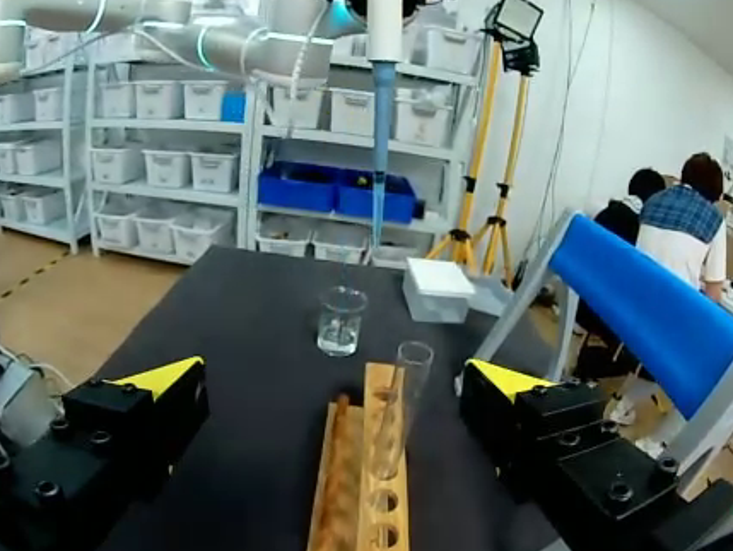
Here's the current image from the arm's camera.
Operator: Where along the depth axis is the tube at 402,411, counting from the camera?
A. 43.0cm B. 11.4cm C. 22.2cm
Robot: C.
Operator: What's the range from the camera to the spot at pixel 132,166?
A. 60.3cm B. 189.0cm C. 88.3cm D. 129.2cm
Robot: B.
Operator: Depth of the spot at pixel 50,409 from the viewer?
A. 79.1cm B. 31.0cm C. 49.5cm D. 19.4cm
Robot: A.
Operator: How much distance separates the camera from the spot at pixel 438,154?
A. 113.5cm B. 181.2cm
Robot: B.
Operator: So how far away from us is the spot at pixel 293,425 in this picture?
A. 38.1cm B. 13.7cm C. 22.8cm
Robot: A.
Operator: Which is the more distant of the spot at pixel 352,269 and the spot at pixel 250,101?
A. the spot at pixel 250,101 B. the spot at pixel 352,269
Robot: A.
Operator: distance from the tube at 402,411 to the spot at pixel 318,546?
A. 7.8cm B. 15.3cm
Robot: B.
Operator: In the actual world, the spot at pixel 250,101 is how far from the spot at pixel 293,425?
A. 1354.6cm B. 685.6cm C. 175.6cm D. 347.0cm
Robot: C.
